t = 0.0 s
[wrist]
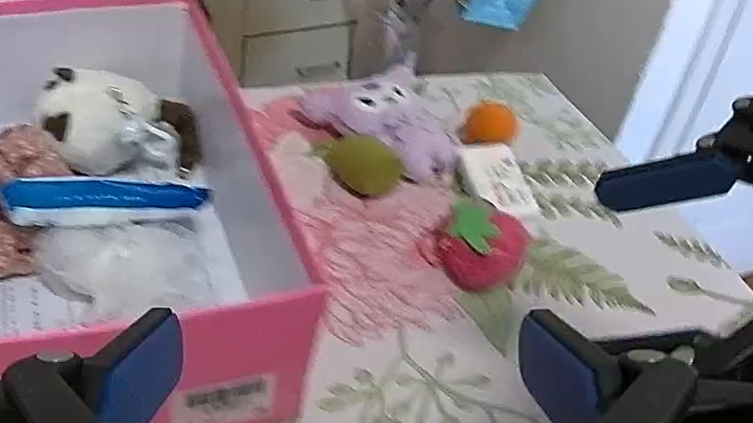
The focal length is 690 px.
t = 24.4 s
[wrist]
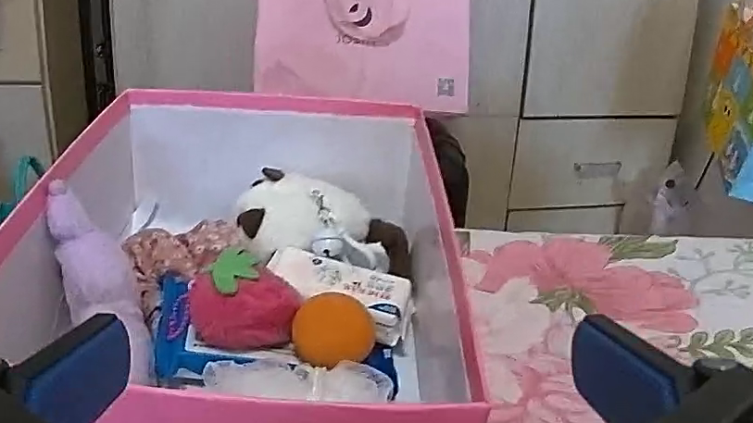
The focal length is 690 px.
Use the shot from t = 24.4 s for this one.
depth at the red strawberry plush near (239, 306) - 0.326 m.
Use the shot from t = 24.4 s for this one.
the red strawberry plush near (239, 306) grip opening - 0.057 m.
